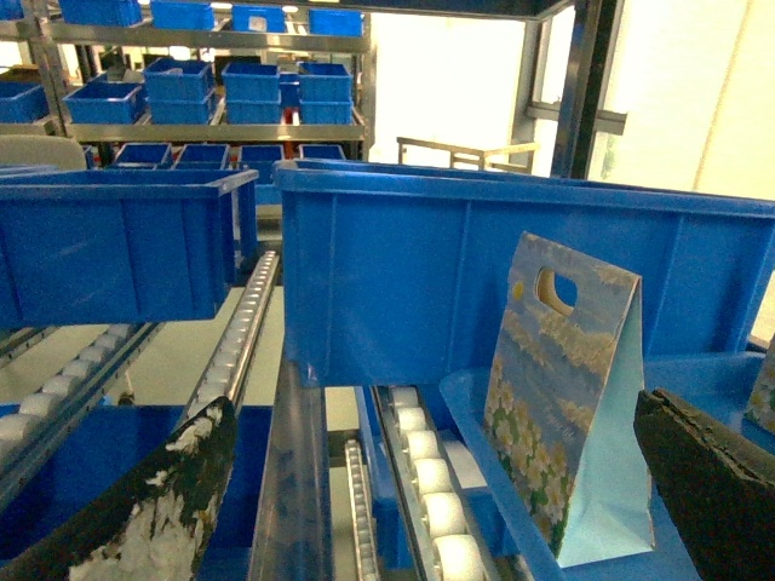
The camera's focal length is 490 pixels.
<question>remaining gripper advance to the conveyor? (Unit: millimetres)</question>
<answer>about 141 mm</answer>
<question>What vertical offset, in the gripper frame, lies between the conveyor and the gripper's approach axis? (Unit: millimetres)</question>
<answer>down by 202 mm</answer>
